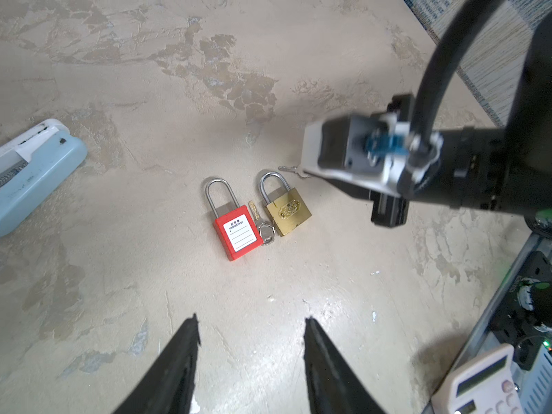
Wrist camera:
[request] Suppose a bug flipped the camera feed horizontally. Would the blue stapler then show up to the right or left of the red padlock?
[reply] right
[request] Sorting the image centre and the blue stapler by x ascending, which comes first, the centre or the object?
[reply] the object
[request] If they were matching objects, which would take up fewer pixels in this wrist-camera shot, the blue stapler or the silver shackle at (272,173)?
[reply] the silver shackle
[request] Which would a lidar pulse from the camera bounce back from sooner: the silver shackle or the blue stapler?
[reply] the blue stapler
